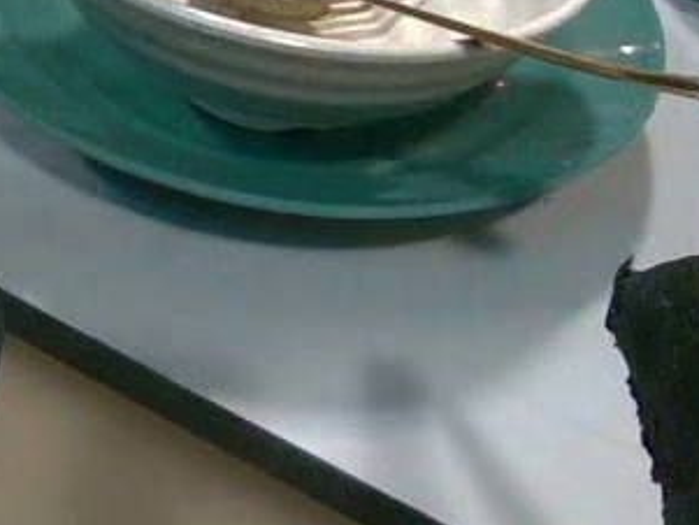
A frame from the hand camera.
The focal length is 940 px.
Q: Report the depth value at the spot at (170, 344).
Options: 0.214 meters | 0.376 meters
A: 0.214 meters
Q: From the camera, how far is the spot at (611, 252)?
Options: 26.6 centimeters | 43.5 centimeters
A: 26.6 centimeters
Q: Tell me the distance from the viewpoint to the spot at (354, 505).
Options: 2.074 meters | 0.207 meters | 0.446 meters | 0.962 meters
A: 0.207 meters
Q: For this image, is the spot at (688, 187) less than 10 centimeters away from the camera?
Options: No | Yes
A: No
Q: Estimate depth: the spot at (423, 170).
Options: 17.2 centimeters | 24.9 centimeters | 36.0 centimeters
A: 24.9 centimeters
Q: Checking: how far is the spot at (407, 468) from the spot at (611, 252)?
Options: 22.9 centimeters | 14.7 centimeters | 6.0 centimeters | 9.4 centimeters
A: 9.4 centimeters
